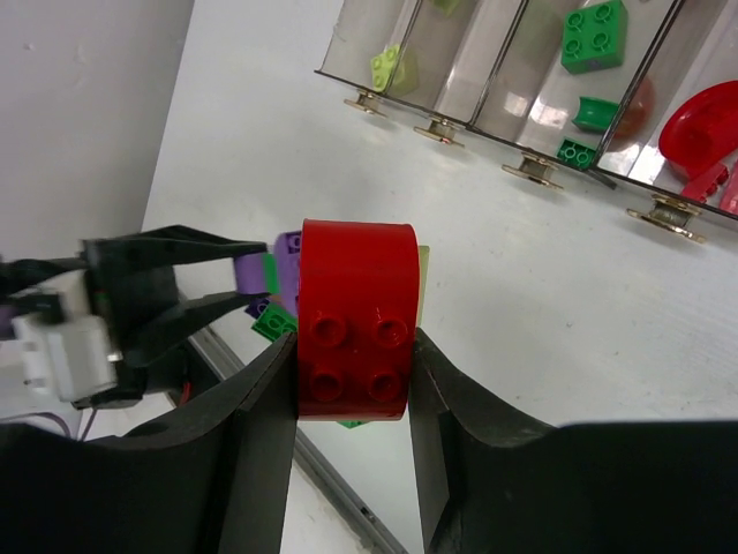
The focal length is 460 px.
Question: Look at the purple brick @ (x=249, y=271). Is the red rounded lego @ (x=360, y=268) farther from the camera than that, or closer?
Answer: closer

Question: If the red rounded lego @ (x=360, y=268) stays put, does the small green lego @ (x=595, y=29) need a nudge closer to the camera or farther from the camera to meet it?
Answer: closer

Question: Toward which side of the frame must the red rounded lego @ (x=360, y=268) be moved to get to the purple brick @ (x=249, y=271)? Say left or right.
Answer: left

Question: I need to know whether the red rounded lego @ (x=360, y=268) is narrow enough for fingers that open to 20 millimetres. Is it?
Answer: no

